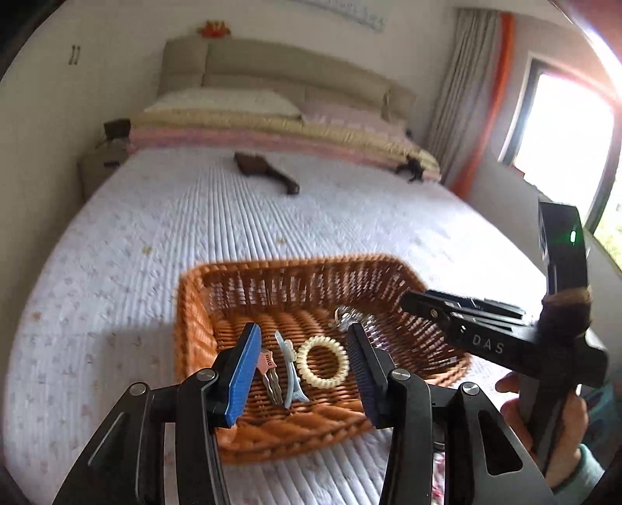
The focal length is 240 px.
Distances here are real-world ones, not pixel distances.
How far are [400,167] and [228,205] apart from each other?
3.555ft

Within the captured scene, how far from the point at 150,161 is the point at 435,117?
2.303 m

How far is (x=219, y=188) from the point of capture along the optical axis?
20.55 inches

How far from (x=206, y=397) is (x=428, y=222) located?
30.73 inches

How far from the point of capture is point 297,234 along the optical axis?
1.437 ft

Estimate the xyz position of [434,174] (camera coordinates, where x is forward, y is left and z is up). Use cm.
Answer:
(129.9, -82.4, 58.8)

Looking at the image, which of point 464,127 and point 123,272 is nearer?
point 123,272

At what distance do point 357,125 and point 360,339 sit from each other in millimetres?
1228

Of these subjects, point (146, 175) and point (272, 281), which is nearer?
point (272, 281)

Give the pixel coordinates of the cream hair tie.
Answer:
[322,367]

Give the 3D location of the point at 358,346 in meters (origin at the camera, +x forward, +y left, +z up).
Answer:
(0.099, -0.023, -0.035)

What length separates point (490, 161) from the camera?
1382 millimetres

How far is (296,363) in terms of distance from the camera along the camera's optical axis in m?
0.214

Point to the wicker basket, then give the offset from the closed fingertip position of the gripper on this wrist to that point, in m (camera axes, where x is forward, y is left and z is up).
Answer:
(194,311), offset (0.069, 0.101, -0.006)

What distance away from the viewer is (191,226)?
0.381 metres

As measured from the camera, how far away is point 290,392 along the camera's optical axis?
7.46 inches

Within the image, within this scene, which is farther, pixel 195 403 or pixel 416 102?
pixel 416 102

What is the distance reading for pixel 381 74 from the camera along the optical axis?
1395mm

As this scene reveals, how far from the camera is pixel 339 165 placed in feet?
3.153
